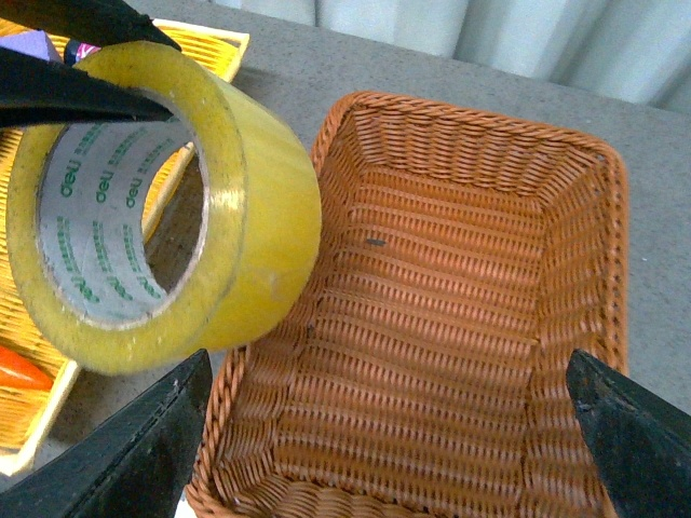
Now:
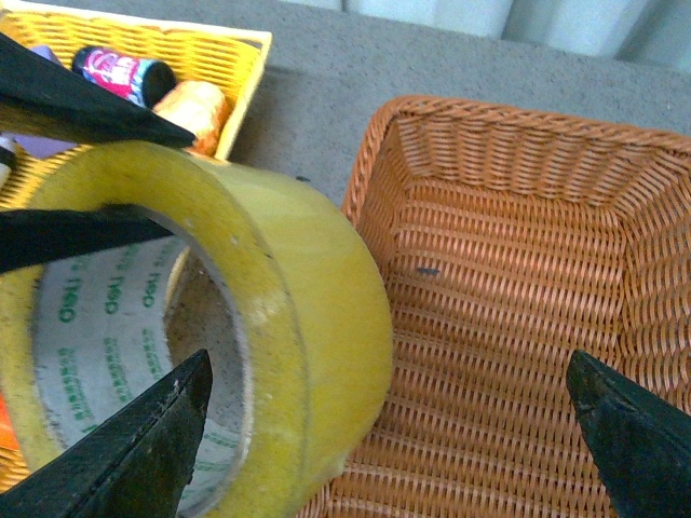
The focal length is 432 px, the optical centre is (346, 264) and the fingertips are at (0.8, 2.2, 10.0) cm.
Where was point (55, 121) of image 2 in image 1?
[83, 14]
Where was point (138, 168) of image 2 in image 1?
[138, 60]
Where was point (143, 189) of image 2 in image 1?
[140, 75]
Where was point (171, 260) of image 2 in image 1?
[152, 170]
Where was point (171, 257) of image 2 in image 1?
[152, 167]
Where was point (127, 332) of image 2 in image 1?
[111, 222]
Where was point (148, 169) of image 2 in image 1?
[145, 60]
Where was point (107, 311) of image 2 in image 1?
[97, 199]
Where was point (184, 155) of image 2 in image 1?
[174, 49]
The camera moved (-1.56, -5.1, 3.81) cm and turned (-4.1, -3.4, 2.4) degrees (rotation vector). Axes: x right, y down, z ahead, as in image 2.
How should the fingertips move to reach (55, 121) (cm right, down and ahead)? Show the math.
In image 1: (83, 14)
Lens distortion: small
With the camera's turn undone = (83, 14) rotated by (4.1, 3.4, -2.4) degrees = (96, -8)
Shift in y = -8 - 121 = -129 px
Pixels from centre = -8 - 264 = -272 px
Depth = (focal length * move down - pixels from centre * move ahead) / shift = (432 * (-5.1) - (-272) * 3.81) / (-129) = (-2203.2 - (-1036.32)) / (-129) = -1166.88 / (-129) = 9.0 cm
Right of the camera = (x - centre x) * depth / focal length = (55 - 346) * 9.0 / 432 = -6.1 cm
Down from the camera = (y - centre y) * depth / focal length = (121 - 264) * 9.0 / 432 = -3.0 cm
From the fingertips = (right, down, depth) - fingertips = (-6.1, -3.0, 9.0) - (0.8, 2.2, 10.0) = (-6.9, -5.2, -1.0) cm
Between the fingers? no
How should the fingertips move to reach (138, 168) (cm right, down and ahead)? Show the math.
In image 1: (138, 60)
Lens distortion: small
With the camera's turn undone = (138, 60) rotated by (4.1, 3.4, -2.4) degrees = (153, 36)
Shift in y = 36 - 168 = -132 px
Pixels from centre = 36 - 264 = -228 px
Depth = (focal length * move down - pixels from centre * move ahead) / shift = (432 * (-5.1) - (-228) * 3.81) / (-132) = (-2203.2 - (-868.68)) / (-132) = -1334.52 / (-132) = 10.1 cm
Right of the camera = (x - centre x) * depth / focal length = (138 - 346) * 10.1 / 432 = -4.9 cm
Down from the camera = (y - centre y) * depth / focal length = (168 - 264) * 10.1 / 432 = -2.2 cm
From the fingertips = (right, down, depth) - fingertips = (-4.9, -2.2, 10.1) - (0.8, 2.2, 10.0) = (-5.7, -4.4, 0.1) cm
Between the fingers? no
